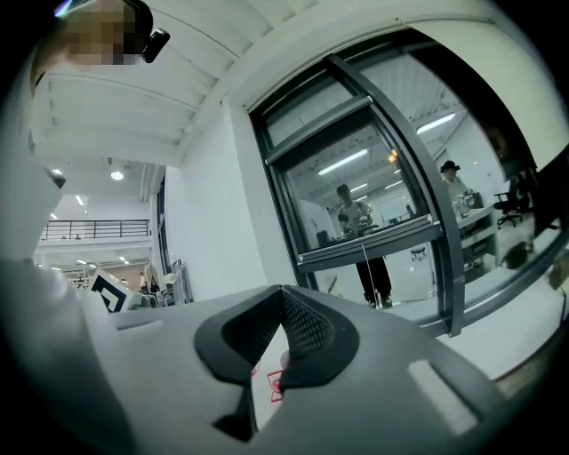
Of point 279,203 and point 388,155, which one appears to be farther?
point 279,203

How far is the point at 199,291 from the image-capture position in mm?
1060

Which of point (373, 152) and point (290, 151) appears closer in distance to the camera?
point (373, 152)

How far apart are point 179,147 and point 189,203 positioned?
2.733 feet

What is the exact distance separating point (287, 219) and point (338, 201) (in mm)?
310

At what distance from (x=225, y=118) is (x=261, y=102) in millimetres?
343

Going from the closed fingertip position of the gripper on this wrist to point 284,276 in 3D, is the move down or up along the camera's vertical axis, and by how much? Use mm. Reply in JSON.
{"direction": "down", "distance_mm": 235}

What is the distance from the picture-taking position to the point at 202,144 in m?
1.031

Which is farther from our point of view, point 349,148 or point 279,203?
point 279,203

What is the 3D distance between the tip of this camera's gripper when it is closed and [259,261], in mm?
532

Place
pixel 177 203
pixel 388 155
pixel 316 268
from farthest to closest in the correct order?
1. pixel 177 203
2. pixel 316 268
3. pixel 388 155

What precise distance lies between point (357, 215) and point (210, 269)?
1034mm

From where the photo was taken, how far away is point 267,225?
0.728 metres

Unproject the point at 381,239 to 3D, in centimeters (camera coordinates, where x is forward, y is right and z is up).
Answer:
(52.7, 43.5, -7.3)

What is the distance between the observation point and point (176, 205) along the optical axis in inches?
55.52

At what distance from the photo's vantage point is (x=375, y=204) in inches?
21.73

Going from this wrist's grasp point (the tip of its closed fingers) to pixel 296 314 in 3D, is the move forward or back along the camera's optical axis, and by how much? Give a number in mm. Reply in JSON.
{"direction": "back", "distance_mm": 23}

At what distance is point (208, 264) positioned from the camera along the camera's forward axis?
91.1 cm

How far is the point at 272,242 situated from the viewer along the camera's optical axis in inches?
28.33

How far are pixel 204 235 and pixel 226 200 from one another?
0.388m

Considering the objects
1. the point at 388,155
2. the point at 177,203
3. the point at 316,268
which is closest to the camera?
the point at 388,155

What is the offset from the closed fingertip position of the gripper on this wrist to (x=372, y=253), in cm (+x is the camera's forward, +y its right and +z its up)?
(44.1, 41.1, -8.7)

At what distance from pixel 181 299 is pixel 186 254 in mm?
556

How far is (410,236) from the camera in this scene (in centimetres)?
45.4

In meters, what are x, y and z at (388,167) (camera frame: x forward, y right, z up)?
(0.505, 0.480, 0.260)

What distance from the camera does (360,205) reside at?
1.955 ft

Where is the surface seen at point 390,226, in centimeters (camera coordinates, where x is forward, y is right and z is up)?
(51.4, 47.5, -1.2)
